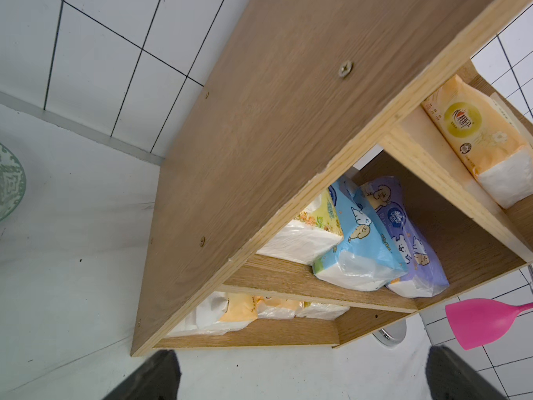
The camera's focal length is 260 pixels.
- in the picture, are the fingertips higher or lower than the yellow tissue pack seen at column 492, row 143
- lower
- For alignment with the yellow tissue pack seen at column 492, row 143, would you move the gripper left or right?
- right
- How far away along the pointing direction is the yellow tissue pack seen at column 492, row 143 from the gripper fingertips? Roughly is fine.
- about 20 centimeters
